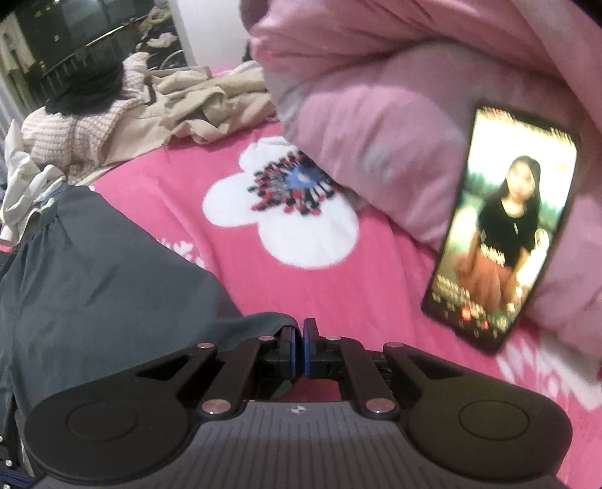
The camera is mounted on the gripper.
distance from camera to the surface at (x=227, y=389) (centimeters) = 6.2
3D distance between the surface at (x=249, y=110) and the surface at (x=394, y=434) (centimeters) = 43.4
spatial distance the surface at (x=305, y=133) to the surface at (x=485, y=148) (centimeters) = 16.5
